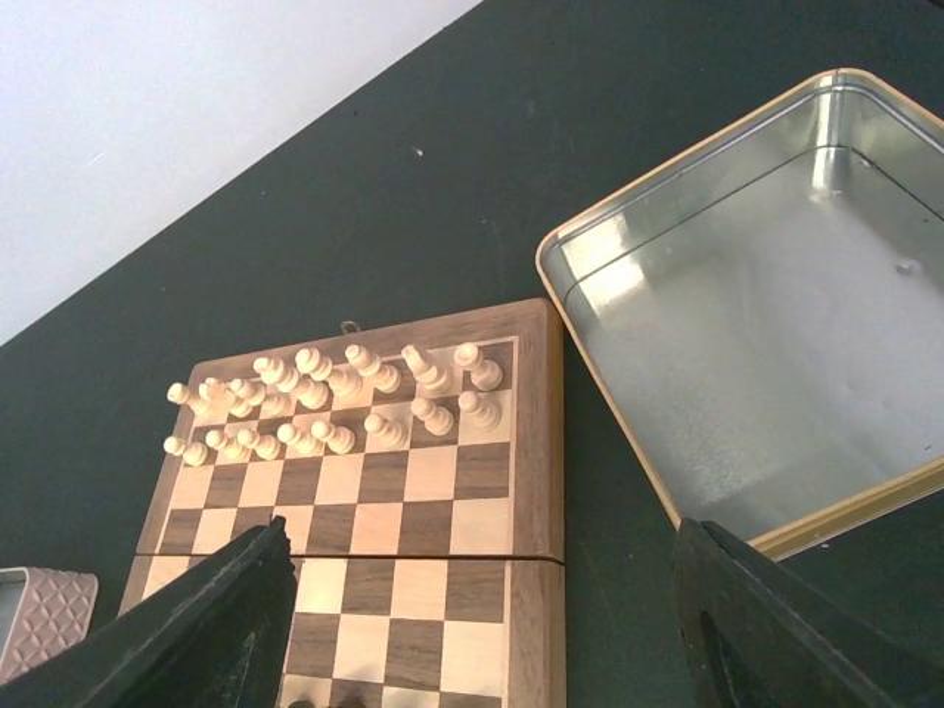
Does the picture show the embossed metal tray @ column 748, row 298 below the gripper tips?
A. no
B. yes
A. no
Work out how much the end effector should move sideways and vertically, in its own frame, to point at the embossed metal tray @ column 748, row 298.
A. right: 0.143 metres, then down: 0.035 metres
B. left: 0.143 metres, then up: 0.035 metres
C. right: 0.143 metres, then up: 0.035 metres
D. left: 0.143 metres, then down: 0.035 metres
A. right: 0.143 metres, then down: 0.035 metres
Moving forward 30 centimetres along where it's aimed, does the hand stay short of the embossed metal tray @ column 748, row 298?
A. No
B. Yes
A. No
